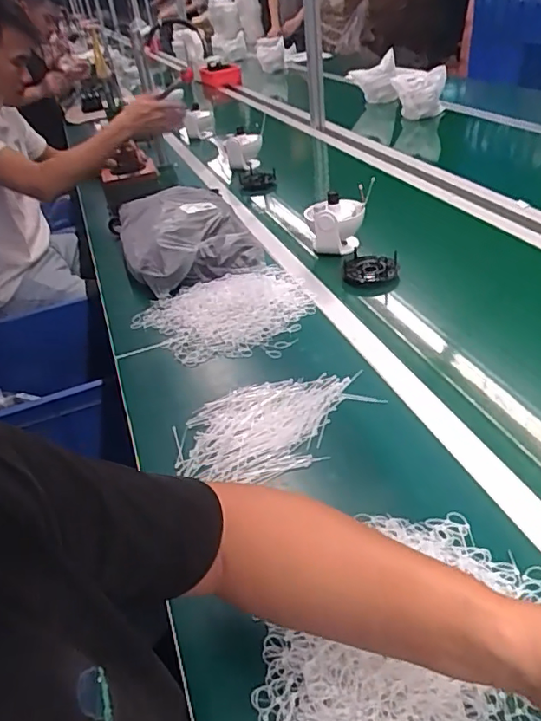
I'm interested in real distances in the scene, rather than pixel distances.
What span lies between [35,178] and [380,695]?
1272 millimetres

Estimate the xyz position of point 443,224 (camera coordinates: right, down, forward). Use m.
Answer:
(0.355, -0.278, 1.104)

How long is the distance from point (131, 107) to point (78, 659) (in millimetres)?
1297

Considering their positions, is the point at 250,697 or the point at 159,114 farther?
the point at 159,114

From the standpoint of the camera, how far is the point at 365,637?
14.18 inches

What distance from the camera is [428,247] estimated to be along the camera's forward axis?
1.095 m

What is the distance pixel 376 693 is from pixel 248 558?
14.4 centimetres

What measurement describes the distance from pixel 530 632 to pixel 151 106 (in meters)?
1.332

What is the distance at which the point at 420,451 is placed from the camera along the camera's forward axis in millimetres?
627

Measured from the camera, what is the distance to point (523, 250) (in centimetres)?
103.3

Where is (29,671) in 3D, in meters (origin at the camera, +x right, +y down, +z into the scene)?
(-0.108, 0.140, 0.243)

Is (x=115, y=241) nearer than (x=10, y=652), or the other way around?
(x=10, y=652)

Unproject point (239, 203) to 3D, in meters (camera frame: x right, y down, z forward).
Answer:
(-0.082, -0.420, 1.438)

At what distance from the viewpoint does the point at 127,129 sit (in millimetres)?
1347

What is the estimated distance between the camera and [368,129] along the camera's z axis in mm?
2208

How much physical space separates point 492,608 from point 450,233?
0.907 m

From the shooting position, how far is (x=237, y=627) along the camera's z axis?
485 mm

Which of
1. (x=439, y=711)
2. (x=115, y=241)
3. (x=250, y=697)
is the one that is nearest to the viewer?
(x=439, y=711)

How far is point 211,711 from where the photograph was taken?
0.434 metres

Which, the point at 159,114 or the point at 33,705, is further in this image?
the point at 159,114

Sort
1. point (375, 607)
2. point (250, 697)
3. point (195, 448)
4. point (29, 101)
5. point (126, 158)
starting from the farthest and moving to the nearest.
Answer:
point (29, 101)
point (126, 158)
point (195, 448)
point (250, 697)
point (375, 607)

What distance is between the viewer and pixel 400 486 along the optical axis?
1.957 feet

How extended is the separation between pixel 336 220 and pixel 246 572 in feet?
2.523
